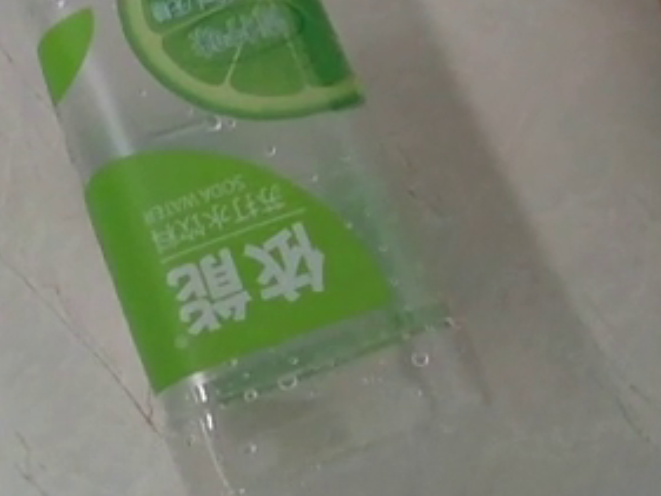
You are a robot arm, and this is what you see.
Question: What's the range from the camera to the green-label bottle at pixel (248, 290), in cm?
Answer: 15.4

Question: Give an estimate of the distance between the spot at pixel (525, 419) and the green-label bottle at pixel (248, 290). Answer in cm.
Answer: 8.4

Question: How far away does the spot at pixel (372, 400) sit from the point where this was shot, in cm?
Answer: 15.4

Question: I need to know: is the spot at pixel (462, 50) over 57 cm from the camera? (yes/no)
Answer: No

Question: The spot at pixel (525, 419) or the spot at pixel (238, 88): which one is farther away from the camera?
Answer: spot at pixel (525, 419)

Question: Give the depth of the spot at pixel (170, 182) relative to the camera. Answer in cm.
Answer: 15.8

